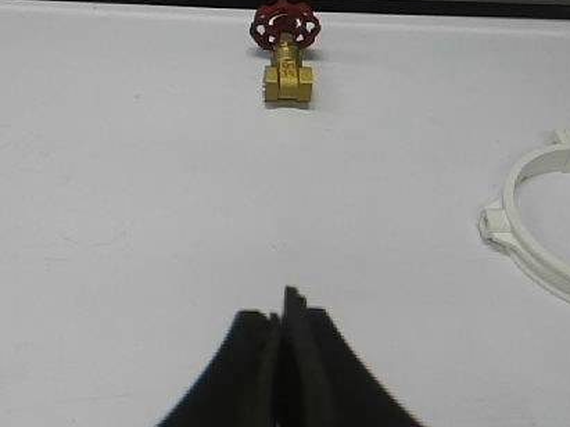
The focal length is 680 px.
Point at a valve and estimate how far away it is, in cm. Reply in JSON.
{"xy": [285, 28], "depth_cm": 50.8}
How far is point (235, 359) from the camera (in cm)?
10.4
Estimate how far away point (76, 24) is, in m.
0.542
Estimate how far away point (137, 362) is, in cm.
34.7
